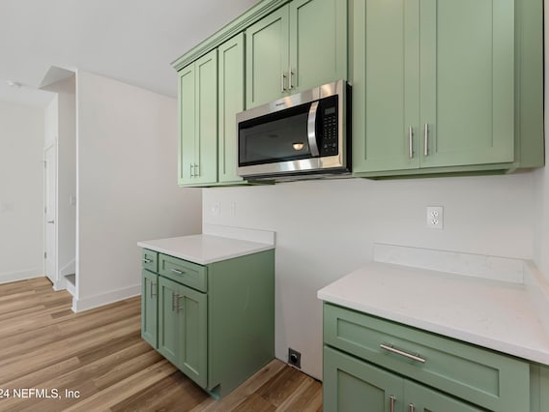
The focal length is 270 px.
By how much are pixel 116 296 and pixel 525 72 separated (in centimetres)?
399

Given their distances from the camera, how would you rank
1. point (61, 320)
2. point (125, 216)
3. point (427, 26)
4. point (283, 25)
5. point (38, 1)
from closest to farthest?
1. point (427, 26)
2. point (283, 25)
3. point (38, 1)
4. point (61, 320)
5. point (125, 216)

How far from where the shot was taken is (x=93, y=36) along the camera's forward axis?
2.36 metres

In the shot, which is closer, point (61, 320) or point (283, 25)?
point (283, 25)

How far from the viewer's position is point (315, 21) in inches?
54.6

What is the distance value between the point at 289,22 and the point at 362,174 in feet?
3.18

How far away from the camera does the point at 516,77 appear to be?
0.88m

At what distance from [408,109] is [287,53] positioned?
30.9 inches

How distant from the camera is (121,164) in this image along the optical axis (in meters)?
3.36

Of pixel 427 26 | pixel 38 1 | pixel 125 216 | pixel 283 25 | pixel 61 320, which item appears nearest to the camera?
pixel 427 26

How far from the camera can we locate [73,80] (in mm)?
3461

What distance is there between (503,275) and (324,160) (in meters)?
0.93

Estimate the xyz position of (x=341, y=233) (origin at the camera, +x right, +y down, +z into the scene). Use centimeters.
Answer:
(42, 17, 165)

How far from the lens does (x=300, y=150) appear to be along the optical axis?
54.9 inches

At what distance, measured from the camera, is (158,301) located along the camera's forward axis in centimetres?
202

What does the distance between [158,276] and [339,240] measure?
4.43 ft

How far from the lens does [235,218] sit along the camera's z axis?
2344 mm

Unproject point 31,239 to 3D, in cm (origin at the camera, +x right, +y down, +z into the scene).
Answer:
(-375, 52, 430)

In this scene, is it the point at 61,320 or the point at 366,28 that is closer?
the point at 366,28

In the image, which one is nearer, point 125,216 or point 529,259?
point 529,259

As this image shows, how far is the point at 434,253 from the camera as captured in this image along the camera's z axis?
4.28 ft

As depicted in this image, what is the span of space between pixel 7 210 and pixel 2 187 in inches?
13.4

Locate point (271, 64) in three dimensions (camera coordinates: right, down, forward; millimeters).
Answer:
(-18, -843, 1606)
